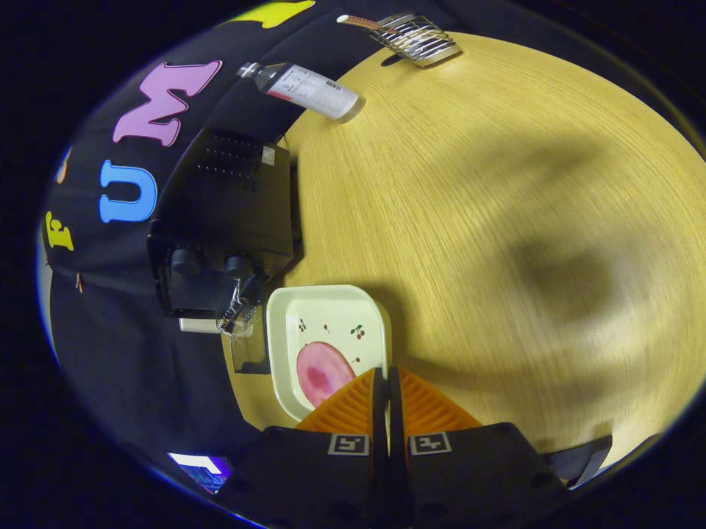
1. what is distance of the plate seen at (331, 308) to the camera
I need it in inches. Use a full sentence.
The plate seen at (331, 308) lies at roughly 8 in from the camera.
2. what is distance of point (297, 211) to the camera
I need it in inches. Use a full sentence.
Point (297, 211) lies at roughly 14 in from the camera.
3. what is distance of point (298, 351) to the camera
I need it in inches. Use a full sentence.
Point (298, 351) lies at roughly 9 in from the camera.
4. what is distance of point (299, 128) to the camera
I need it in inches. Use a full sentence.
Point (299, 128) lies at roughly 16 in from the camera.
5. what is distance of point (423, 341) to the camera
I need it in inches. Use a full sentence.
Point (423, 341) lies at roughly 7 in from the camera.
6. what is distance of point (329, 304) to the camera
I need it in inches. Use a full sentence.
Point (329, 304) lies at roughly 8 in from the camera.
